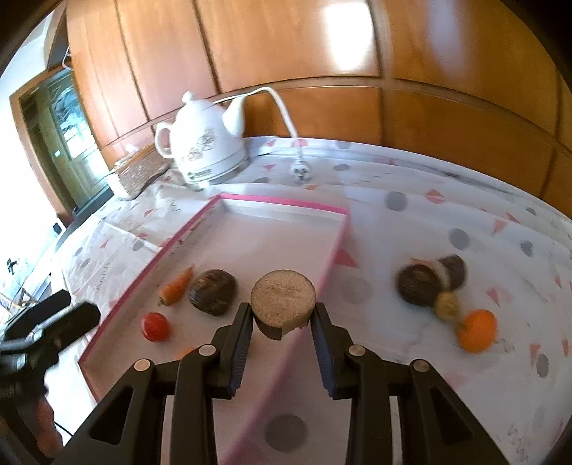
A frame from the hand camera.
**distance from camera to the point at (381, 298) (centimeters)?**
18.1 centimeters

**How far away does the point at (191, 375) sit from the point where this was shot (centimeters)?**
6.1 centimeters

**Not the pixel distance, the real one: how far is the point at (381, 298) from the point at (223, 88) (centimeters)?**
53.2 centimeters

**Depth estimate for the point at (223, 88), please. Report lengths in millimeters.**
406 millimeters

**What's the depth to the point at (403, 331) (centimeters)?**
15.5 centimeters

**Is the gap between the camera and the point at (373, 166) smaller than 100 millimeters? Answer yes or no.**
No

